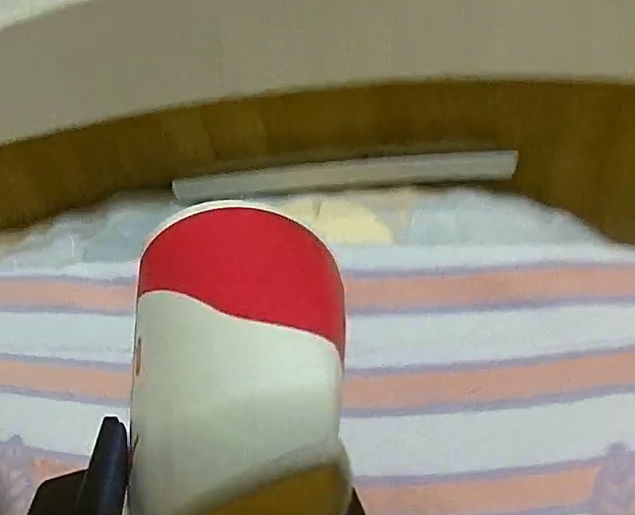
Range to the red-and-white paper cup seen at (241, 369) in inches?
3.3 inches

